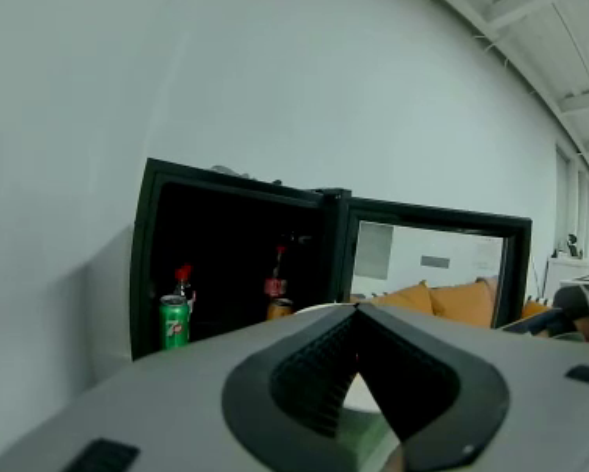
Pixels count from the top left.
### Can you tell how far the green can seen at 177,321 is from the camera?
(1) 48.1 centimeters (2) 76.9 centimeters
(1) 48.1 centimeters

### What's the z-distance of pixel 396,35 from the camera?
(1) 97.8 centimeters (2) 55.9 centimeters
(1) 97.8 centimeters

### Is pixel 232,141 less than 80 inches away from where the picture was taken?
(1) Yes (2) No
(1) Yes

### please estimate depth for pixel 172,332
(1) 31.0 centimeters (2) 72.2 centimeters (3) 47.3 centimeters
(3) 47.3 centimeters

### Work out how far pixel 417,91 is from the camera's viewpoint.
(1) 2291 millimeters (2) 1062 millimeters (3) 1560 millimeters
(2) 1062 millimeters

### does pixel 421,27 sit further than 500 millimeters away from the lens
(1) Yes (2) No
(1) Yes

